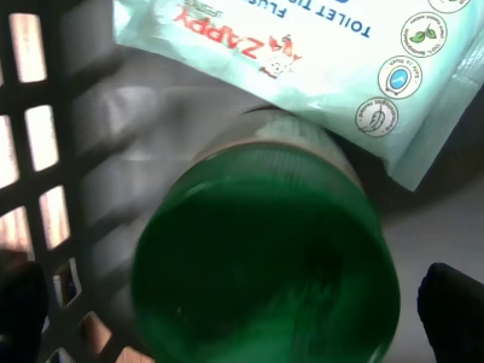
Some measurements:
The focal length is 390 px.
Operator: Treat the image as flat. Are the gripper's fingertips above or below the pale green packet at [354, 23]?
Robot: below
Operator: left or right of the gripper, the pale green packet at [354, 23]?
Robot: right
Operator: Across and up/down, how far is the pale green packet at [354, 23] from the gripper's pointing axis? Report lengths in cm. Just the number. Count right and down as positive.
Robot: 4.2, -5.2
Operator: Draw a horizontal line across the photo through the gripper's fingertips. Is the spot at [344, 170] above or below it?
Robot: above
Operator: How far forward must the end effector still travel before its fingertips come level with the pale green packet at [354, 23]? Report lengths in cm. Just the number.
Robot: 6.3
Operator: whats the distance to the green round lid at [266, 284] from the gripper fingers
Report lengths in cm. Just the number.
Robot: 1.0
